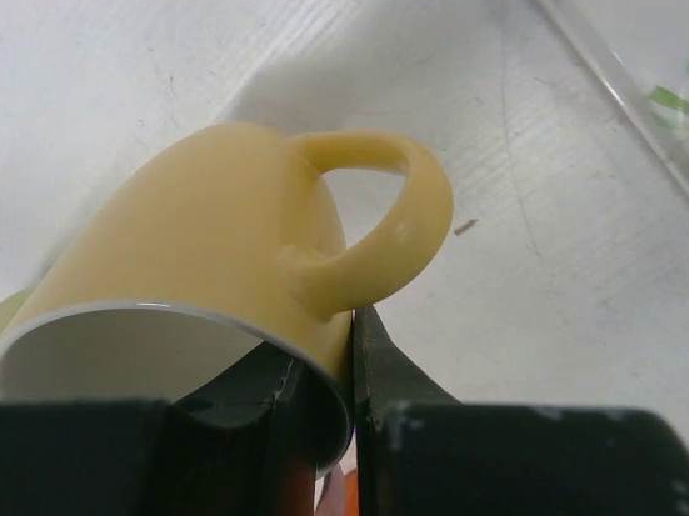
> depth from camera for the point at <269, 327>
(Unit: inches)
Around 3.8 inches.
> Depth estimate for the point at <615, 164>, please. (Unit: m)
Around 0.209 metres.
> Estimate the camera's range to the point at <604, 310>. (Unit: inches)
Around 9.7 inches.
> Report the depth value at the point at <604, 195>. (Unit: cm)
Around 21.7 centimetres.
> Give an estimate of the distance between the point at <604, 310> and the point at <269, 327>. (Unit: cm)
Around 21.0 centimetres.
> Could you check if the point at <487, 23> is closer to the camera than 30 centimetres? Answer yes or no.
Yes.
